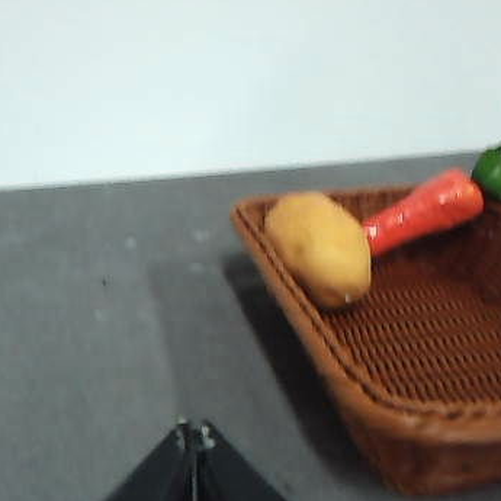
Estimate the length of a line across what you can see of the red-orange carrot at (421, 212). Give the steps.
True size ≈ 3.3 cm
Edges: (411, 192), (432, 233)
Size in pixels = √((432 − 411)² + (233 − 192)²) = 46 px
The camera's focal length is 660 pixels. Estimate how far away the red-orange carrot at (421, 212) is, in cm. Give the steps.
Distance from the camera = focal length × true size / size in pixels = 660 × 3.3 / 46 = 47.3 cm
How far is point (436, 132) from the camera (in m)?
0.822
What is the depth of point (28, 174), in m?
0.739
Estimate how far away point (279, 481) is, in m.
0.317
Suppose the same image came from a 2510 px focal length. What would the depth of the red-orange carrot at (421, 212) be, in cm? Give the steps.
Distance from the camera = focal length × true size / size in pixels = 2510 × 3.3 / 46 = 180.1 cm
